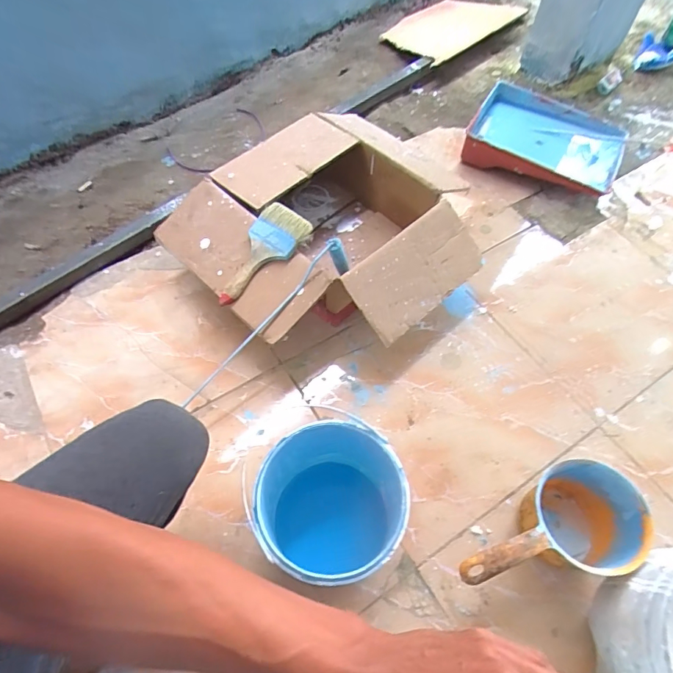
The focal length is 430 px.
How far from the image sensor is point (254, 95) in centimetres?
117.7

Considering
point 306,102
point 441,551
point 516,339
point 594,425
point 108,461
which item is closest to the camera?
point 108,461

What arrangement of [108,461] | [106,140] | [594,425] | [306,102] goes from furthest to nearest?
[306,102] > [106,140] > [594,425] > [108,461]

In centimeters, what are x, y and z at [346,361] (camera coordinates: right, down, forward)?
(1.8, 4.7, 80.2)

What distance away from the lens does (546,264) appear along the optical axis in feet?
3.022

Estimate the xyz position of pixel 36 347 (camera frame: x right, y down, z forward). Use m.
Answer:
(-0.566, 0.020, 0.818)

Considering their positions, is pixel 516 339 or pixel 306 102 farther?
pixel 306 102

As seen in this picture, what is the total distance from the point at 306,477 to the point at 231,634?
478 millimetres

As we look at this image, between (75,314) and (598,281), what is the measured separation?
1.059 metres

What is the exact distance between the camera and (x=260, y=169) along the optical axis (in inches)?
32.27

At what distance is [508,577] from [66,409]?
2.529 feet

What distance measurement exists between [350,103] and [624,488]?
992mm

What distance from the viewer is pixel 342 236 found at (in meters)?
0.927

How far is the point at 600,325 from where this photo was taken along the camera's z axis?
2.763 ft

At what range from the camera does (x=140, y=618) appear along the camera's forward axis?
234 mm

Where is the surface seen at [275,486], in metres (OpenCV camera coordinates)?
(-0.084, 0.207, 0.598)

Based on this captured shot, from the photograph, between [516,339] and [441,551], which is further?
[516,339]

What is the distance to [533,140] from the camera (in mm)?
1075

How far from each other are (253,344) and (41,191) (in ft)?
2.291

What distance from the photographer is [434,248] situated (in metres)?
0.776

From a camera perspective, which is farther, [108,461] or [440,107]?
[440,107]

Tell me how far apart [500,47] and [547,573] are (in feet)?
4.526

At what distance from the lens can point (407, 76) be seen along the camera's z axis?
1.202m
